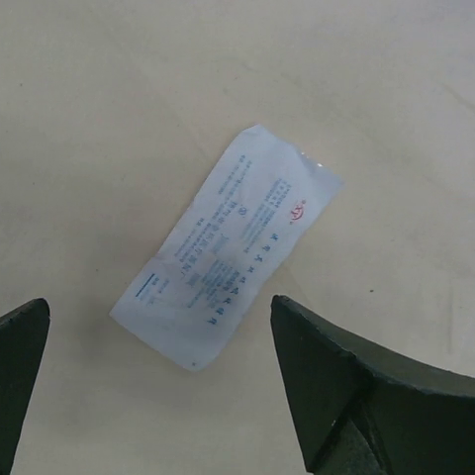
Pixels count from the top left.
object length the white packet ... 117 millimeters
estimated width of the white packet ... 51 millimeters
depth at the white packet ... 182 millimeters
